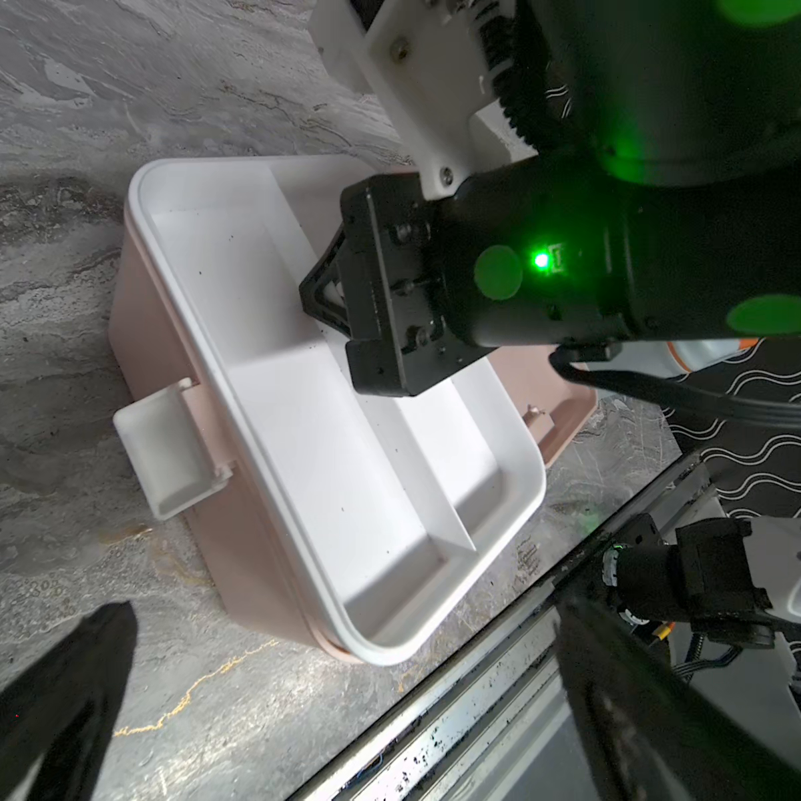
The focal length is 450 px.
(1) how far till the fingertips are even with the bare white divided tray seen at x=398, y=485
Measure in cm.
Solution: It's 12.5 cm.
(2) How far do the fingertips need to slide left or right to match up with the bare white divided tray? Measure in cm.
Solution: 2.5 cm right, more or less.
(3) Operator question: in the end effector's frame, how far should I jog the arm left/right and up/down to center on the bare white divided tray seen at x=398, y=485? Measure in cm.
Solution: Move the gripper 2.5 cm right and 6.5 cm down.
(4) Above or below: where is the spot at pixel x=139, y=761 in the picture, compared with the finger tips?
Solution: In the picture, the spot at pixel x=139, y=761 is below the finger tips.
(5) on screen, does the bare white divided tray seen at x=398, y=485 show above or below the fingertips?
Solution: In the photo, the bare white divided tray seen at x=398, y=485 is above the fingertips.
